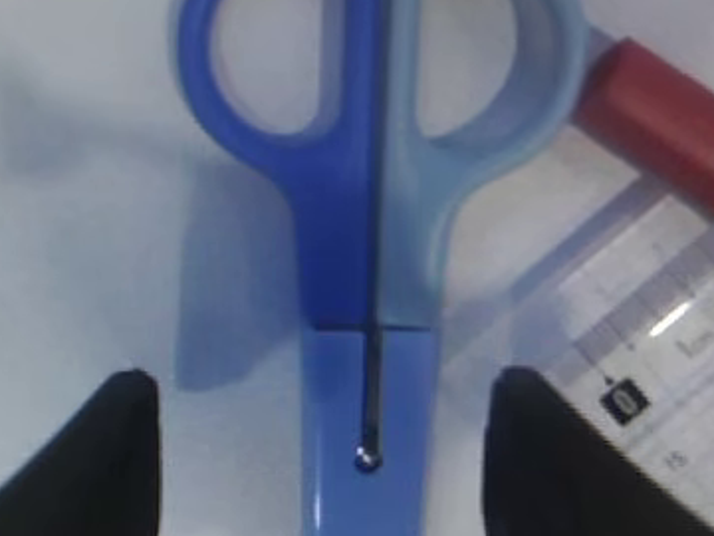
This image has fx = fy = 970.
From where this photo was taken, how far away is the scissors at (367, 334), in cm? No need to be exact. 13cm
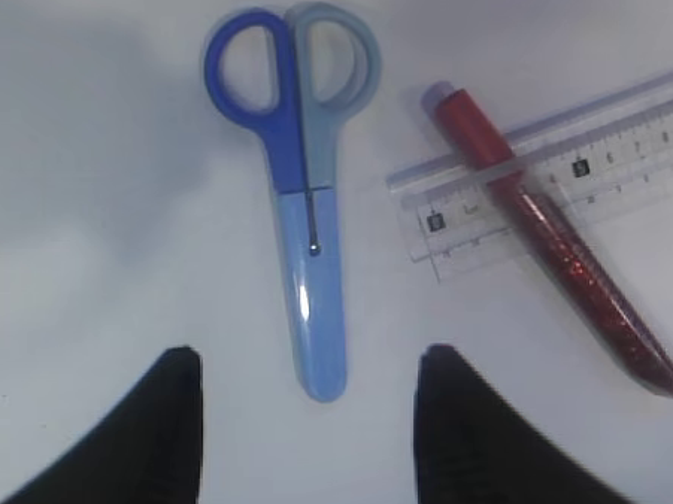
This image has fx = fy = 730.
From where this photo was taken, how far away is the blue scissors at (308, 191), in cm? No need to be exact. 22cm
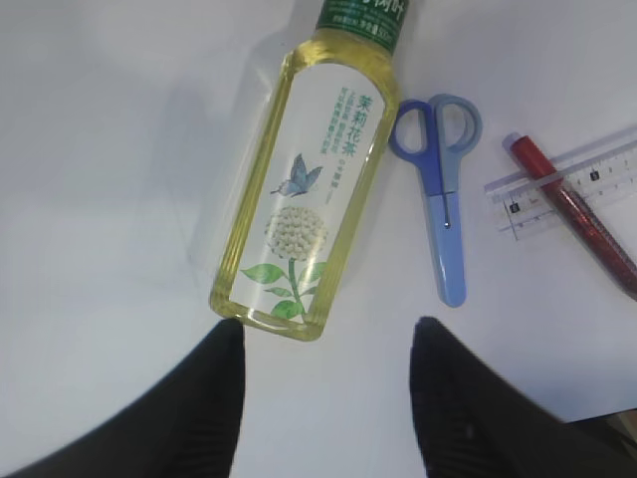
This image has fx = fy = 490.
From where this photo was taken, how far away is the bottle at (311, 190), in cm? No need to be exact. 22cm
